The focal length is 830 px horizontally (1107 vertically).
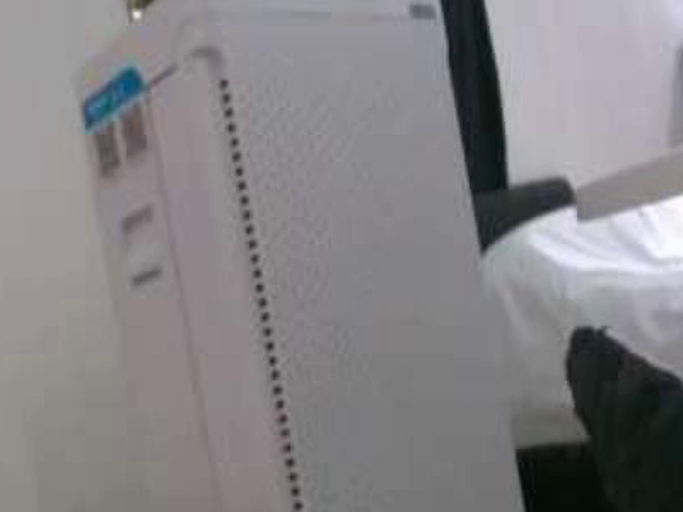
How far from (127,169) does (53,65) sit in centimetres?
50.4

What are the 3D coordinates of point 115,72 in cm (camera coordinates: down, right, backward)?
(-16.6, -27.0, -97.7)

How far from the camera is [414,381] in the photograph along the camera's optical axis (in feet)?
3.475

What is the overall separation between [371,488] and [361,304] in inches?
6.36

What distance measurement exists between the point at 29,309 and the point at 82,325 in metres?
0.104

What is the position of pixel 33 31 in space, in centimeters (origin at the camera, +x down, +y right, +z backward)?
(-28.9, -52.0, -136.6)

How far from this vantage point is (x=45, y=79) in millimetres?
1368

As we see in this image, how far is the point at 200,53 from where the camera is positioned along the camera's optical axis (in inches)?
35.07

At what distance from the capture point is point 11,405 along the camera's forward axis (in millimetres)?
1204

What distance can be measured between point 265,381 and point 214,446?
104 millimetres

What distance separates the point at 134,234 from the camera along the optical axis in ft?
3.217

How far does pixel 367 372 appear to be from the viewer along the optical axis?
3.258 feet

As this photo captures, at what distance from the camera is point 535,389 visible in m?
1.813

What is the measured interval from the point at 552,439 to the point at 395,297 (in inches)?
34.22

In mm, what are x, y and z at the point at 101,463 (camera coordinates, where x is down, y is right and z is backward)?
(256, -396, -1323)

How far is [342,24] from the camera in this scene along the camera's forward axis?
1.058 metres

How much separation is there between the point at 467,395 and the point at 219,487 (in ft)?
1.215

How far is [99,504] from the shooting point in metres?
1.307
